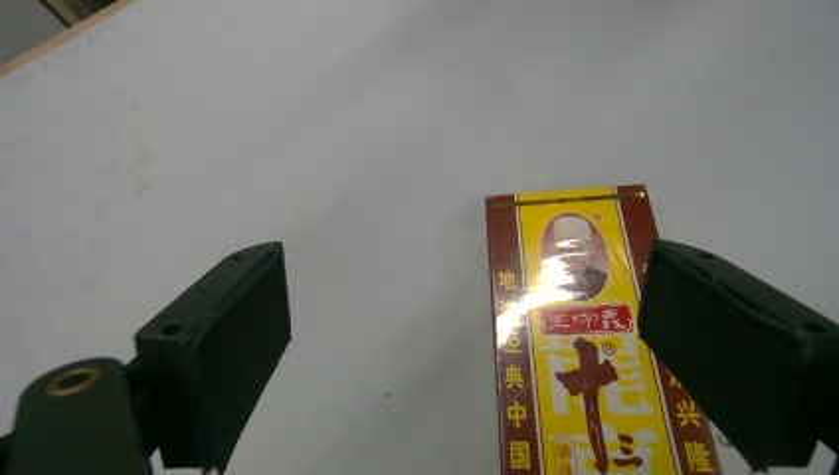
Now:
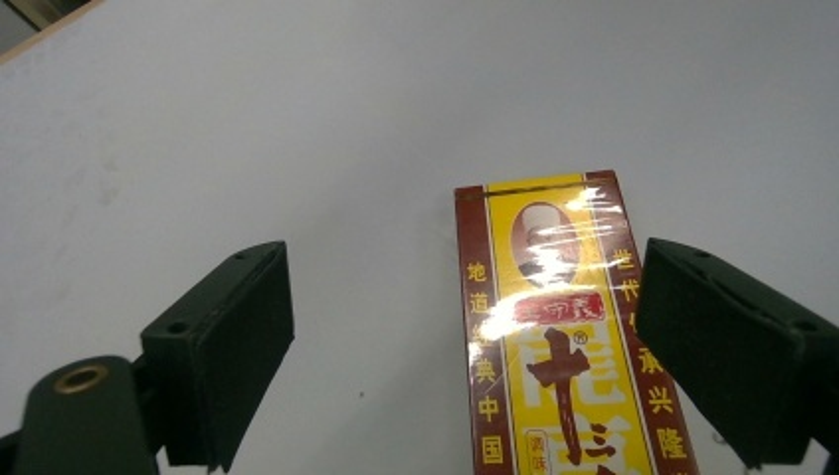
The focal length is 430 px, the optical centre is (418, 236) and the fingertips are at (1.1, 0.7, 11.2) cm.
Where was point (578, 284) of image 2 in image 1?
[607, 295]
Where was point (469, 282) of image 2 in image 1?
[499, 289]
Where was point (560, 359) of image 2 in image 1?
[589, 369]
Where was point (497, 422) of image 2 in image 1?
[525, 428]
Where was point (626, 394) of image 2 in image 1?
[654, 407]
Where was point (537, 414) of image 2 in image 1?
[565, 422]
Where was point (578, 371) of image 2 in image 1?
[607, 381]
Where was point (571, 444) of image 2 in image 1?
[599, 453]
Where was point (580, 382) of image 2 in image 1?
[608, 393]
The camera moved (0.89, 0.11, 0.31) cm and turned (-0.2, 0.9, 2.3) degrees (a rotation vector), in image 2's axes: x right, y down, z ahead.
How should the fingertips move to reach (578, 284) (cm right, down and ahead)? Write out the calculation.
Same point in image 1: (607, 295)
Lens distortion: small
Without the rotation = (607, 295) rotated by (0.2, -0.9, -2.3) degrees = (601, 286)
Shift in x = 601 - 578 = 23 px
Pixels from centre = 601 - 418 = 183 px
Depth = (focal length * move right - pixels from centre * move ahead) / shift = (430 * 0.89 - 183 * 0.31) / 23 = (382.7 - 56.73) / 23 = 325.97 / 23 = 14.2 cm
Right of the camera = (x - centre x) * depth / focal length = (578 - 418) * 14.2 / 430 = 5.3 cm
Down from the camera = (y - centre y) * depth / focal length = (284 - 236) * 14.2 / 430 = 1.6 cm
Offset = (right, down, depth) - fingertips = (5.3, 1.6, 14.2) - (1.1, 0.7, 11.2) = (4.2, 0.9, 3.0) cm
Would closing now pinch that exact spot? no
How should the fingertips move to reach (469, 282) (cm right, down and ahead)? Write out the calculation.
Same point in image 1: (499, 289)
Lens distortion: small
Without the rotation = (499, 289) rotated by (0.2, -0.9, -2.3) degrees = (494, 284)
Shift in x = 494 - 469 = 25 px
Pixels from centre = 494 - 418 = 76 px
Depth = (focal length * move right - pixels from centre * move ahead) / shift = (430 * 0.89 - 76 * 0.31) / 25 = (382.7 - 23.56) / 25 = 359.14 / 25 = 14.4 cm
Right of the camera = (x - centre x) * depth / focal length = (469 - 418) * 14.4 / 430 = 1.7 cm
Down from the camera = (y - centre y) * depth / focal length = (282 - 236) * 14.4 / 430 = 1.5 cm
Offset = (right, down, depth) - fingertips = (1.7, 1.5, 14.4) - (1.1, 0.7, 11.2) = (0.6, 0.8, 3.2) cm
Would closing now pinch that exact spot? no
